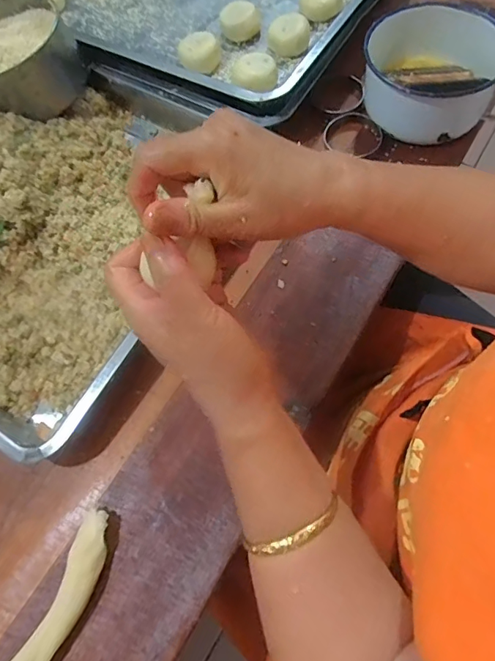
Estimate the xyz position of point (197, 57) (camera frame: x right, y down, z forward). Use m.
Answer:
(-0.063, -0.341, 0.543)

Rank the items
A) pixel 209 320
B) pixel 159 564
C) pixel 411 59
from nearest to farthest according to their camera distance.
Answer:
1. pixel 209 320
2. pixel 159 564
3. pixel 411 59

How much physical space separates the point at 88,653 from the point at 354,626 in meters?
0.231

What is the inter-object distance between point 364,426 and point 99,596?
258mm

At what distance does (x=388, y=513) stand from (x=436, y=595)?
166 millimetres

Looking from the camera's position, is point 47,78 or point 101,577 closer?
point 101,577

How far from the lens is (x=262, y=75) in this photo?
50.8cm

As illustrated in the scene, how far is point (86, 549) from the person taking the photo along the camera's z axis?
15.80 inches

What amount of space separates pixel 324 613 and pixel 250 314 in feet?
0.859

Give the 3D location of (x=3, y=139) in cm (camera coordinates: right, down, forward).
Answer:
(-26.5, -20.8, 48.8)

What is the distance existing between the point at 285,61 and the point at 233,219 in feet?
1.330

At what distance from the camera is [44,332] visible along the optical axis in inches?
18.58

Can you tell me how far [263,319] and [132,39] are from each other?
0.450m

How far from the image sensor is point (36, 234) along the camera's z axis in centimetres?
51.2

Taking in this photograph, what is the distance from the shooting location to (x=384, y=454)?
39.6 cm

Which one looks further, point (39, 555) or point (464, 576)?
point (39, 555)

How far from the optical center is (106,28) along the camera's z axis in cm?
61.7

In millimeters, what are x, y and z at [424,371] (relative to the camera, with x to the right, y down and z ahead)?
(161, 34, 434)

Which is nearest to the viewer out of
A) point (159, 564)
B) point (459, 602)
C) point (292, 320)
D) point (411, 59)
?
point (459, 602)

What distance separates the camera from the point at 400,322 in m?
0.537

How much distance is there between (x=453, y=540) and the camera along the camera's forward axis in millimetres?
207

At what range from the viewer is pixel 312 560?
0.928 feet
